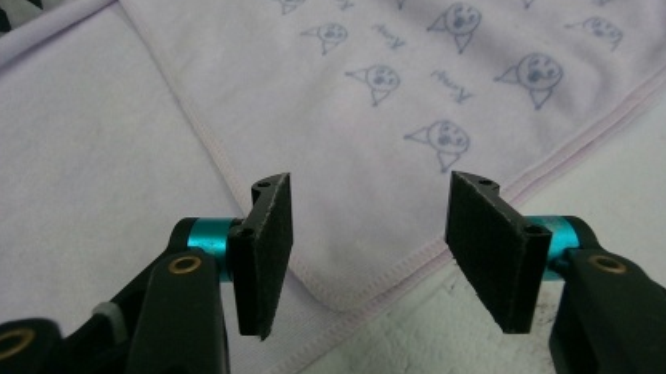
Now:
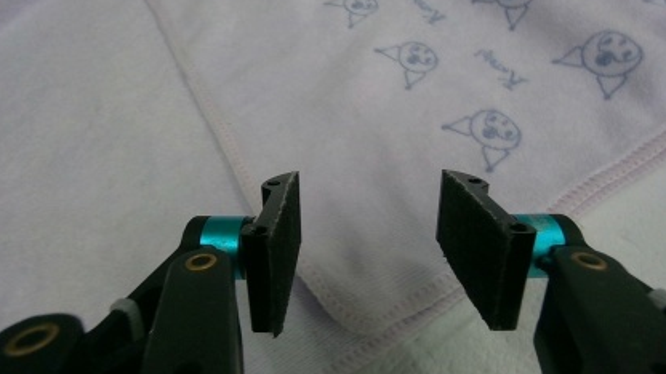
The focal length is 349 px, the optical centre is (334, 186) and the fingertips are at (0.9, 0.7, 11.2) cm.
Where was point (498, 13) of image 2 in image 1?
[449, 39]
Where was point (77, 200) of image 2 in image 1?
[85, 213]
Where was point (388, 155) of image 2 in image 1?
[359, 163]
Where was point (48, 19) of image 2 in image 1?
[47, 53]
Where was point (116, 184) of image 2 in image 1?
[120, 198]
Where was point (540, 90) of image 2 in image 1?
[484, 103]
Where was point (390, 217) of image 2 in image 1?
[362, 214]
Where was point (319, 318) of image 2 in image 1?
[305, 300]
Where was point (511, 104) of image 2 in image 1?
[461, 116]
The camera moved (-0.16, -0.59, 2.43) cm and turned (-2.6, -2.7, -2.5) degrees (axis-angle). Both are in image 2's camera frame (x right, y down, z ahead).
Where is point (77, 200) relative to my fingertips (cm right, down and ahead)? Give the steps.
Same point in image 1: (85, 213)
Lens distortion: small
Without the rotation = (85, 213) rotated by (2.6, 2.7, 2.5) degrees = (109, 186)
Disparity in x = 109 − 77 = 32 px
Pixels from centre = 109 − 334 = -225 px
Depth = (focal length × move right − pixels from centre × move ahead) / disparity = (349 × (-0.16) − (-225) × 2.43) / 32 = (-55.84 − (-546.75)) / 32 = 490.91 / 32 = 15.3 cm
Right of the camera = (x − centre x) × depth / focal length = (77 − 334) × 15.3 / 349 = -11.3 cm
Down from the camera = (y − centre y) × depth / focal length = (200 − 186) × 15.3 / 349 = 0.6 cm
From the fingertips = (right, down, depth) − fingertips = (-11.3, 0.6, 15.3) − (0.9, 0.7, 11.2) = (-12.2, -0.1, 4.1) cm
Is that point where the fingertips would close? no
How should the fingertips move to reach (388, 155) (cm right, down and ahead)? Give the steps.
Same point in image 1: (359, 163)
Lens distortion: small
Without the rotation = (359, 163) rotated by (2.6, 2.7, 2.5) degrees = (377, 148)
Disparity in x = 377 − 388 = -11 px
Pixels from centre = 377 − 334 = 43 px
Depth = (focal length × move right − pixels from centre × move ahead) / disparity = (349 × (-0.16) − 43 × 2.43) / (-11) = (-55.84 − 104.49) / (-11) = -160.33 / (-11) = 14.6 cm
Right of the camera = (x − centre x) × depth / focal length = (388 − 334) × 14.6 / 349 = 2.3 cm
Down from the camera = (y − centre y) × depth / focal length = (155 − 186) × 14.6 / 349 = -1.3 cm
From the fingertips = (right, down, depth) − fingertips = (2.3, -1.3, 14.6) − (0.9, 0.7, 11.2) = (1.4, -2.0, 3.4) cm
Is that point where the fingertips would close? no
